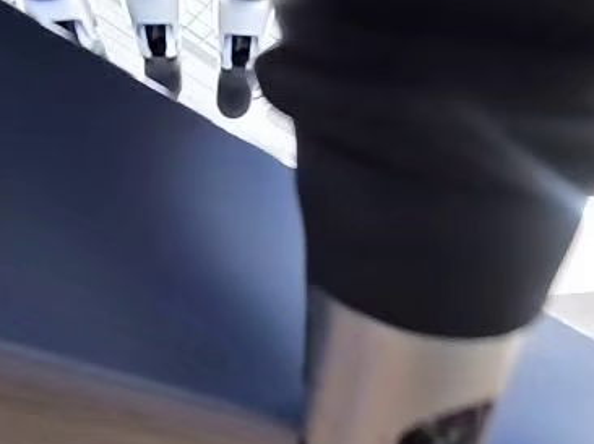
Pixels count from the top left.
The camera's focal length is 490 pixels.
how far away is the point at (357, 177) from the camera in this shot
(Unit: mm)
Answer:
65mm
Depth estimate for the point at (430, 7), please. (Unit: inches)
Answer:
2in
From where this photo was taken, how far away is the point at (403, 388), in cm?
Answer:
8cm
